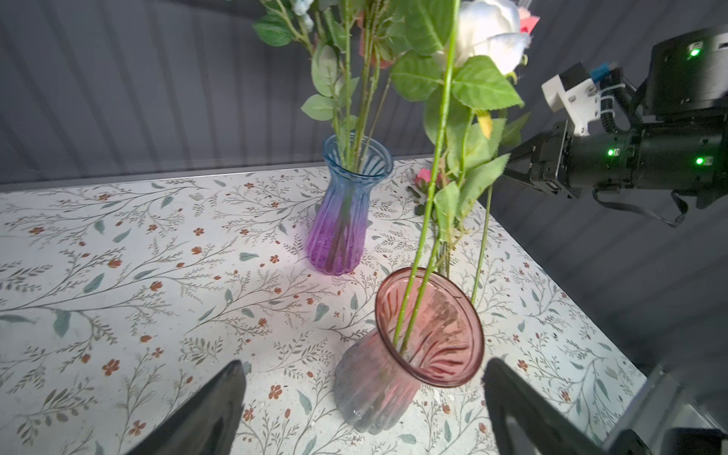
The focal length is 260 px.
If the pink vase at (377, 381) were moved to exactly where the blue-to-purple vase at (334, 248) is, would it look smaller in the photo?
yes
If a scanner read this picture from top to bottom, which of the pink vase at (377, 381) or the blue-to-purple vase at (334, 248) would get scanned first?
the blue-to-purple vase
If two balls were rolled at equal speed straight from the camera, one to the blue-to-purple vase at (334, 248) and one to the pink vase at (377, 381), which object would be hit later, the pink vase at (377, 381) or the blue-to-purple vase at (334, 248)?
the blue-to-purple vase
